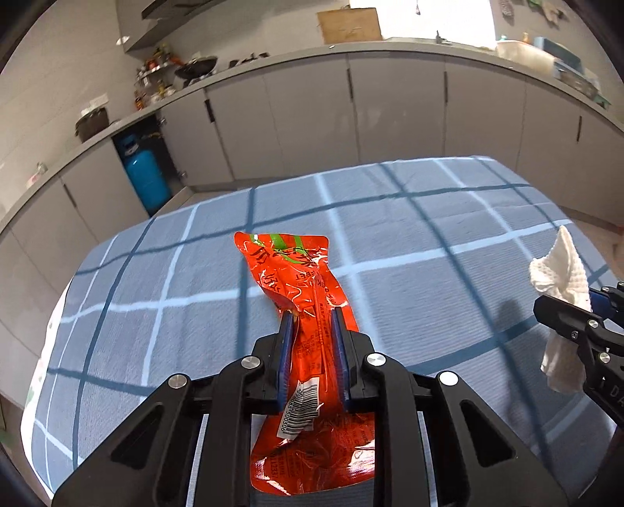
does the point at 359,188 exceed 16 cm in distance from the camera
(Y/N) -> Y
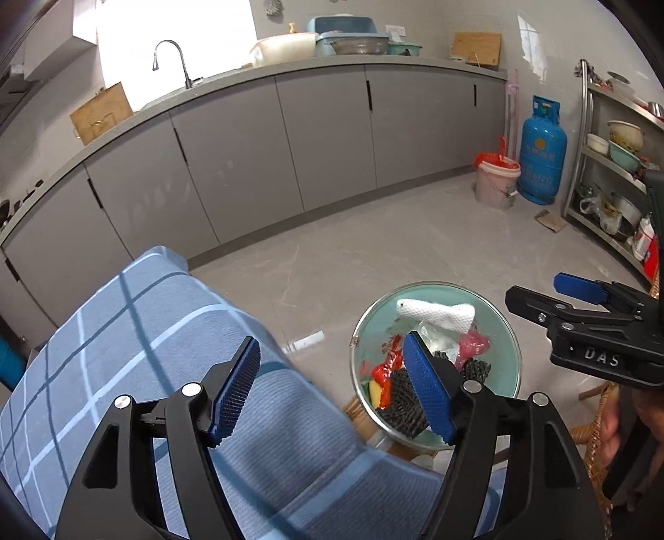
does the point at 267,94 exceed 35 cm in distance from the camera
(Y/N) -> Y
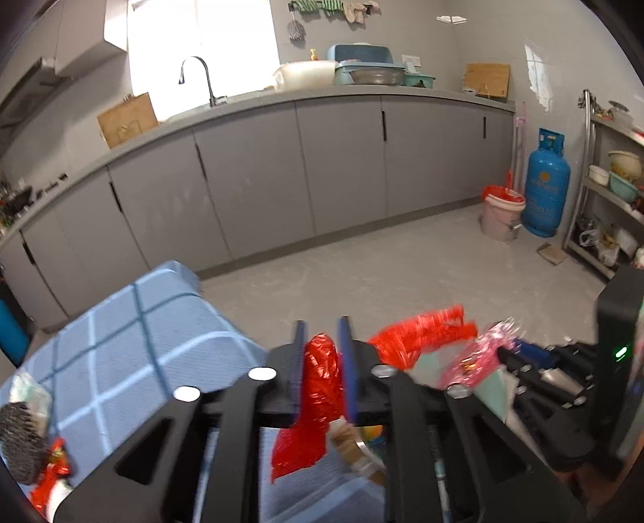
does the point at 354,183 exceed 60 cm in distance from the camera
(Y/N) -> Y
